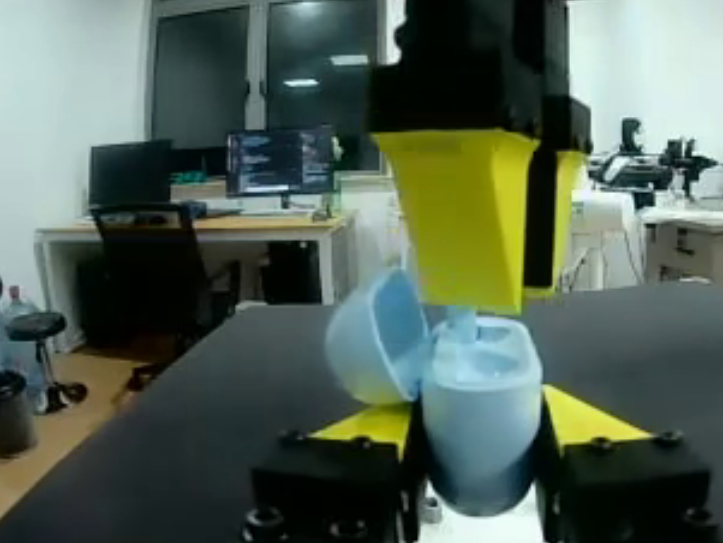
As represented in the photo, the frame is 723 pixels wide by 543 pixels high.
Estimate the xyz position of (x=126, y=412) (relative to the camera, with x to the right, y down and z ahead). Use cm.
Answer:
(-20.4, 12.2, 38.6)

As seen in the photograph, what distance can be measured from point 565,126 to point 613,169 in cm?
173.7

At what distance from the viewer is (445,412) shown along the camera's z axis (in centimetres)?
9.8

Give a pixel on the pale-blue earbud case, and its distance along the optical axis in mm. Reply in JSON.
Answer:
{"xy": [481, 443], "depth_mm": 96}

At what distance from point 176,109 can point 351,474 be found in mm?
3271

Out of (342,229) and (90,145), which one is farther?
(90,145)

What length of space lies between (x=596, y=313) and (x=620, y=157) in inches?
53.13

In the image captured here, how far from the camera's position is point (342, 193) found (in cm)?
256.6

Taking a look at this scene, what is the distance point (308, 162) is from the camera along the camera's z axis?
7.811ft

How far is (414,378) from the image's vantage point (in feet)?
0.356

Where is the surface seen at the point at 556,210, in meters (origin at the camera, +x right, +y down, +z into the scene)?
(0.045, -0.014, 0.110)

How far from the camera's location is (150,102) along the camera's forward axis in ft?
9.638

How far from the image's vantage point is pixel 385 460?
8.4 centimetres

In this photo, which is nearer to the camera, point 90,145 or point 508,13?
point 508,13

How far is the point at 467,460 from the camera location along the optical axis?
0.321 ft

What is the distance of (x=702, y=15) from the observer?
2080 mm

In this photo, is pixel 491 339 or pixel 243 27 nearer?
pixel 491 339

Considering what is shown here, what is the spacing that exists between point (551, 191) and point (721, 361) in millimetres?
390
